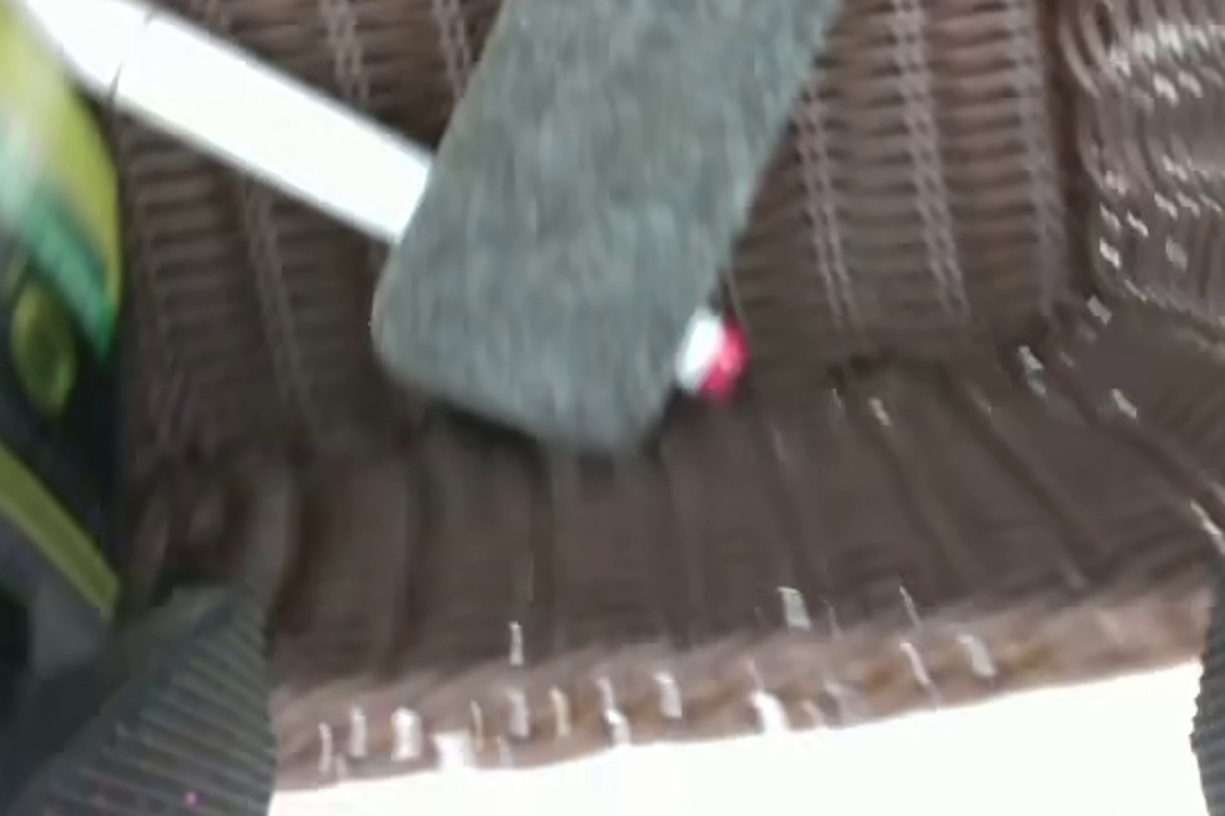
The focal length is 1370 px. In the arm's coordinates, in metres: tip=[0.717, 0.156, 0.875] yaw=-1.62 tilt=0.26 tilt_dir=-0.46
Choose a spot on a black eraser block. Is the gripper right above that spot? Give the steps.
Black eraser block: pixel (626, 101)
Spot straight below the gripper: (644, 366)
Gap right in the image ≈ -0.002 m
Gap up in the image ≈ 0.043 m
Image right, in the arm's axes = (cos(yaw), sin(yaw)) = (cos(-1.62), sin(-1.62)) = (-0.049, -0.999)
Image up, in the arm's axes = (-sin(yaw), cos(yaw)) = (0.999, -0.049)
Move = gap right × image right + gap up × image up = -0.002 × (-0.049, -0.999) + 0.043 × (0.999, -0.049) = (0.043, 0.000) m
New position = tip + move = (0.717, 0.156) + (0.043, 0.000) = (0.760, 0.156) m
Distance to move = √(0.043² + 0.000²) = 0.043 m
Lined up (within 0.02 m)? 0.043 ≥ 0.02, so no
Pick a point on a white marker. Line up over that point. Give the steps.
White marker: pixel (253, 110)
Spot straight below the gripper: (644, 366)
Gap right in the image ≈ -0.064 m
Gap up in the image ≈ 0.042 m
Image right, in the arm's axes = (cos(yaw), sin(yaw)) = (cos(-1.62), sin(-1.62)) = (-0.049, -0.999)
Image up, in the arm's axes = (-sin(yaw), cos(yaw)) = (0.999, -0.049)
Move = gap right × image right + gap up × image up = -0.064 × (-0.049, -0.999) + 0.042 × (0.999, -0.049) = (0.045, 0.062) m
New position = tip + move = (0.717, 0.156) + (0.045, 0.062) = (0.762, 0.218) m
Distance to move = √(0.045² + 0.062²) = 0.077 m
Lined up before the move (within 0.02 m)? 0.077 ≥ 0.02, so no
